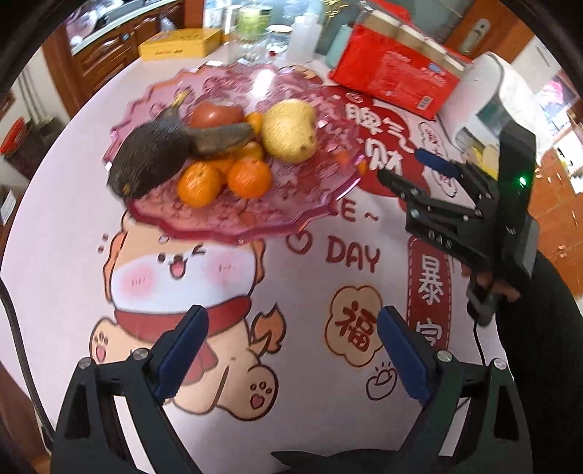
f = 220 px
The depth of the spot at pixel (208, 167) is 0.180 m.
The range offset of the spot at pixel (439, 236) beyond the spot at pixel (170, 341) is 0.064 m.
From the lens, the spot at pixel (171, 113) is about 0.194 m away.
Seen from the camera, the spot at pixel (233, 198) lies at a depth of 0.218 m.
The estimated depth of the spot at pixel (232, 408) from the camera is 0.172 m.
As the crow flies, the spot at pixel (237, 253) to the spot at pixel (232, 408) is 0.158 m.
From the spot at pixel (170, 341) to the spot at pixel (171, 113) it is 0.238 m.
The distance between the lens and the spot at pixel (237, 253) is 0.222 m.
